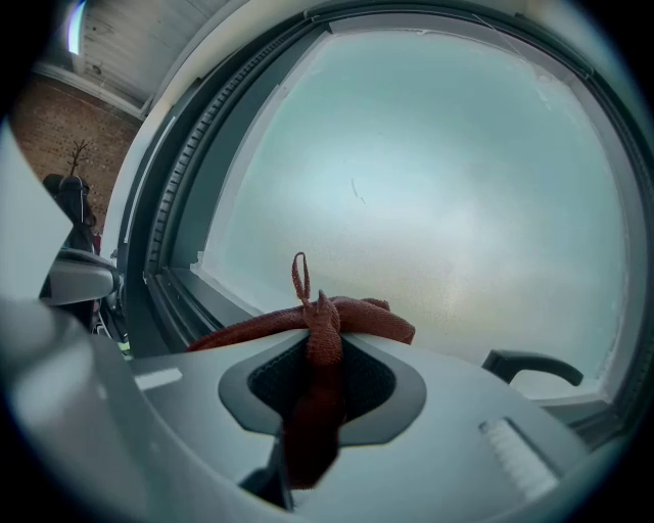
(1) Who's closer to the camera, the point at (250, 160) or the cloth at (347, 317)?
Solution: Pretty sure it's the cloth at (347, 317).
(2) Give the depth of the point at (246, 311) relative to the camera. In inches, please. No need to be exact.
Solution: Estimated at 6 inches.
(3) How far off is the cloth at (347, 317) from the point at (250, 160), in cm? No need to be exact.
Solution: Best guess: 26 centimetres.
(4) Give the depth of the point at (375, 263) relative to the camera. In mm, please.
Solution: 130 millimetres.
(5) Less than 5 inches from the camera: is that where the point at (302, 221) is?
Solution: No.
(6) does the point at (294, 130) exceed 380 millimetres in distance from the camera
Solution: No.
